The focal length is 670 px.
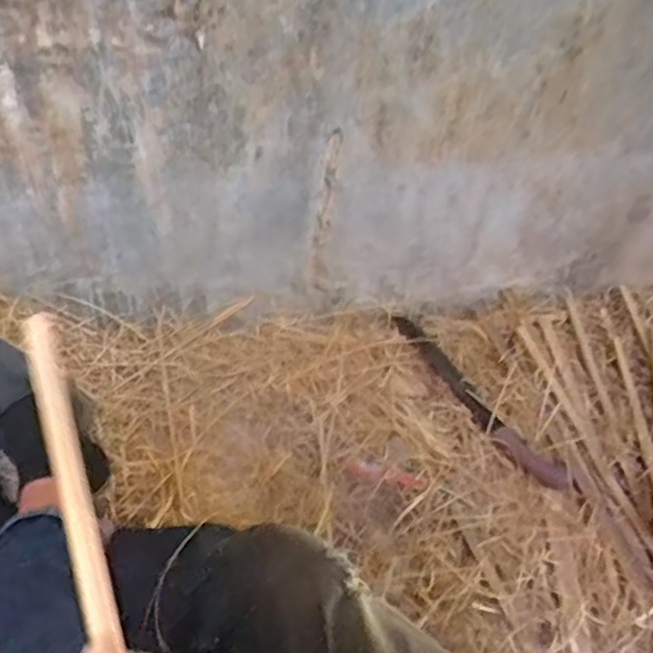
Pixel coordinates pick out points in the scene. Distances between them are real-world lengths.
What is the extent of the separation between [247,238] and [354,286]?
0.222 metres

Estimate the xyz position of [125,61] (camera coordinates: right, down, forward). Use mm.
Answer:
(-249, -329, 825)

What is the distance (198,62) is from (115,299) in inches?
16.07

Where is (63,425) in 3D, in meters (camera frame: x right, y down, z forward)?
(-0.186, 0.070, 0.472)

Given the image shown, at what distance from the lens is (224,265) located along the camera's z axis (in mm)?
1063

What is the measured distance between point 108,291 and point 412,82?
565mm

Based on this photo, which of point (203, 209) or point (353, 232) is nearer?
point (203, 209)

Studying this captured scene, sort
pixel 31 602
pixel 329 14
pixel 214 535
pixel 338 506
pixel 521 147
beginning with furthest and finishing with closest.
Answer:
pixel 521 147 > pixel 338 506 > pixel 329 14 > pixel 214 535 > pixel 31 602

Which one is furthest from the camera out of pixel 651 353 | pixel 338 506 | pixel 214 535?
pixel 651 353

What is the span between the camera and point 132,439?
978 millimetres

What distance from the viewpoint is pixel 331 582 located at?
0.582m

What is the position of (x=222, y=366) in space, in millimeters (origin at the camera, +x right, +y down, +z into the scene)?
(-169, 64, 1082)

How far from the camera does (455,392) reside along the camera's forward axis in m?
1.101

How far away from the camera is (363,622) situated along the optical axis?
1.820ft

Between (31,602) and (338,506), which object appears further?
(338,506)

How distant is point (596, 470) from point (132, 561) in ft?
2.245

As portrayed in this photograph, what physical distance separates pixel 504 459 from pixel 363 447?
0.714 ft

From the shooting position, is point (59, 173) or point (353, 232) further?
point (353, 232)

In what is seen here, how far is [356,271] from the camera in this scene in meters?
1.150

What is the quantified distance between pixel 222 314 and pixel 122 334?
0.534ft

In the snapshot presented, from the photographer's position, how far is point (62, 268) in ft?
3.277

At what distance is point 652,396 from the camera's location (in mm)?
1104

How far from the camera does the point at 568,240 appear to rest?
1.243 metres
